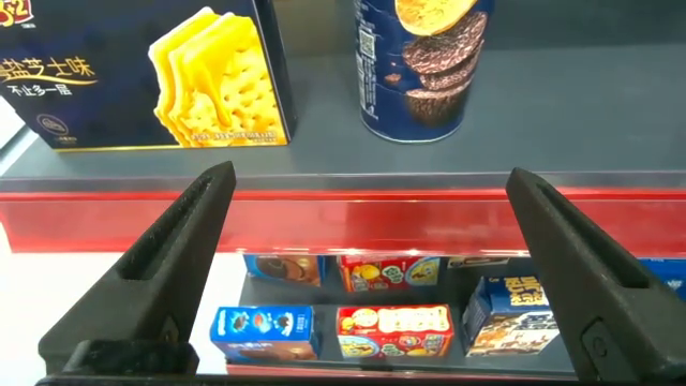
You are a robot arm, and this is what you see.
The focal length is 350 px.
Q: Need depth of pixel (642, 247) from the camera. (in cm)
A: I'd estimate 19.5 cm.
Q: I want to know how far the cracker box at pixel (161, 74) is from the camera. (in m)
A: Depth: 0.177 m.
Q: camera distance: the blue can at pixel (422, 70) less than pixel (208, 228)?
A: no
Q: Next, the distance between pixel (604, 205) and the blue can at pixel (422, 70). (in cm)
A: About 12.1 cm, straight-line.
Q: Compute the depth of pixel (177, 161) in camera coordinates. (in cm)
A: About 20.9 cm from the camera.
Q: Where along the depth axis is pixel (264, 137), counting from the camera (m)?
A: The depth is 0.208 m.
